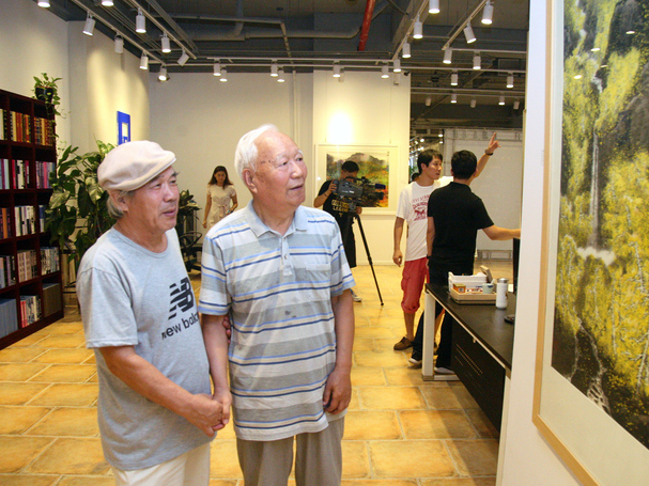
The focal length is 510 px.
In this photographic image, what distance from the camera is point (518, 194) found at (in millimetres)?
12319

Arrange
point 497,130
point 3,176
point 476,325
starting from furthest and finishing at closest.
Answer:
point 497,130 > point 3,176 > point 476,325

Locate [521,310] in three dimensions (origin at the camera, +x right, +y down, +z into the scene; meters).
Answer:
(0.77, 0.26, 1.96)

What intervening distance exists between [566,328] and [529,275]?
438 mm

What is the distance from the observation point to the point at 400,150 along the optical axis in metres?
9.63

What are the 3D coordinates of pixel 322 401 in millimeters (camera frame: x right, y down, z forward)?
(-6, 530, 1693)

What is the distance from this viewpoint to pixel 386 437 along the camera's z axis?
3140 mm

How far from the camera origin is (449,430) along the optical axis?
3.22 metres

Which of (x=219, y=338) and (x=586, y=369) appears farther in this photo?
(x=219, y=338)

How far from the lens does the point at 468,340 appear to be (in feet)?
10.7

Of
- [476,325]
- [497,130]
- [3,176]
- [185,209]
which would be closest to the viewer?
[476,325]

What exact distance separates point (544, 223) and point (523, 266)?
363 mm

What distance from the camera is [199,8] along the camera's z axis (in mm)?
9013

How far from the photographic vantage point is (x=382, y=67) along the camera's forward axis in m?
8.78

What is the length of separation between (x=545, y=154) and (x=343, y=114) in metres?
8.34

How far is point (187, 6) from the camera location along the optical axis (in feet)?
29.3

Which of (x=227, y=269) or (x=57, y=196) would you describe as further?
(x=57, y=196)

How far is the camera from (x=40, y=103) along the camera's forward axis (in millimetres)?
5713

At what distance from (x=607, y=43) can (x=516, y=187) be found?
11910 millimetres

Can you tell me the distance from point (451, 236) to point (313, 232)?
8.23 feet

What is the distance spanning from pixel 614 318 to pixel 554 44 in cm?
87

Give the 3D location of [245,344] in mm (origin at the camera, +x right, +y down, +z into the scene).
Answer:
(-248, 320, 1606)

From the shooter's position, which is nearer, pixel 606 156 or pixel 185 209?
pixel 606 156
